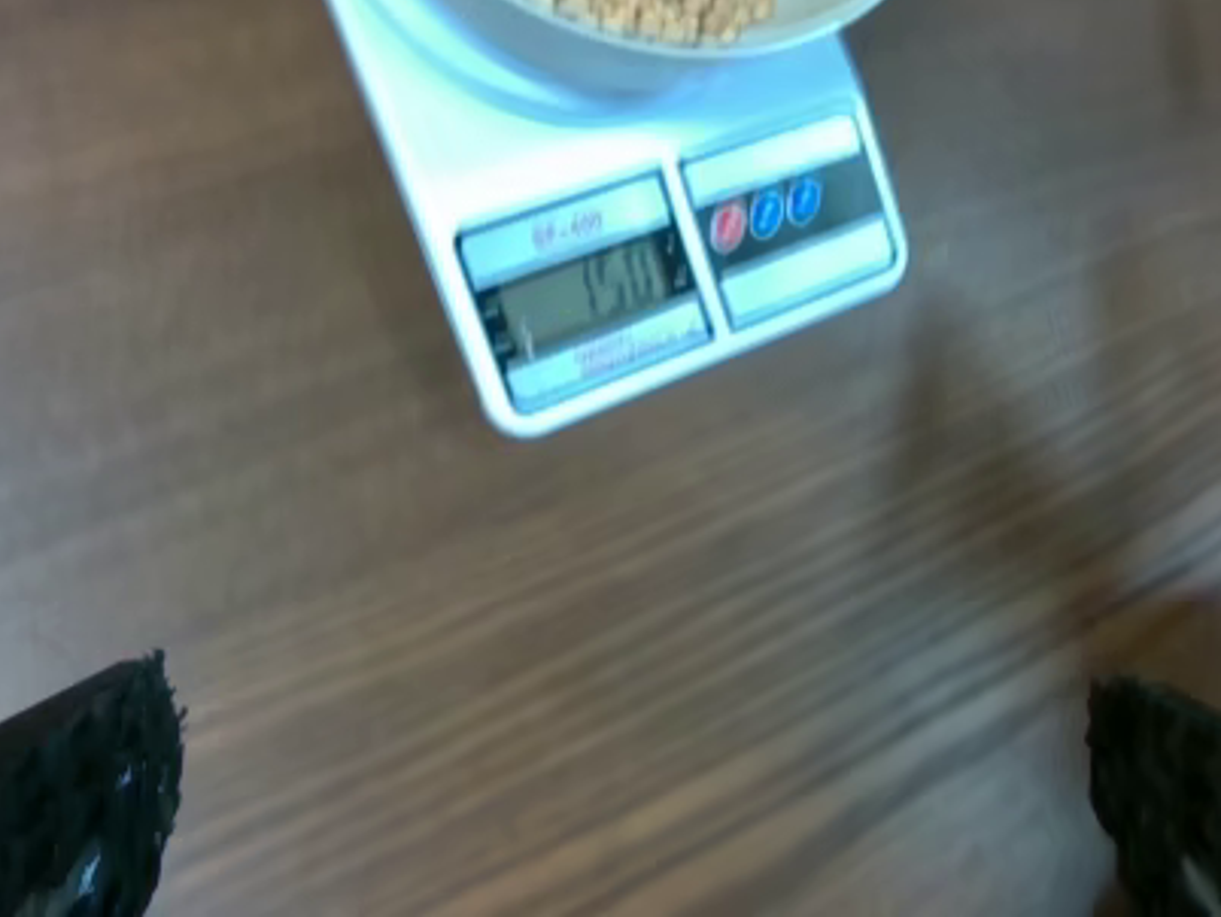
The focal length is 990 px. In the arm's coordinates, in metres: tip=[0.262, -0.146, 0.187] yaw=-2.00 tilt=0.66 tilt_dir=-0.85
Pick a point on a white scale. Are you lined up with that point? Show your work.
White scale: at (651, 229)
Spot straight below the gripper: (440, 577)
Gap right in the picture ≈ 0.057 m
Gap up in the picture ≈ 0.104 m
Picture right, in the arm's axes = (cos(yaw), sin(yaw)) = (cos(-2.00), sin(-2.00)) = (-0.416, -0.909)
Picture up, in the arm's axes = (-sin(yaw), cos(yaw)) = (0.909, -0.416)
Move = gap right * picture right + gap up * picture up = 0.057 * (-0.416, -0.909) + 0.104 * (0.909, -0.416) = (0.071, -0.095) m
Goal = tip + move = (0.262, -0.146) + (0.071, -0.095) = (0.333, -0.241) m
Length of the move = sqrt(0.071^2 + (-0.095)^2) = 0.119 m
Lined up (within 0.02 m)? 0.119 >= 0.02, so no
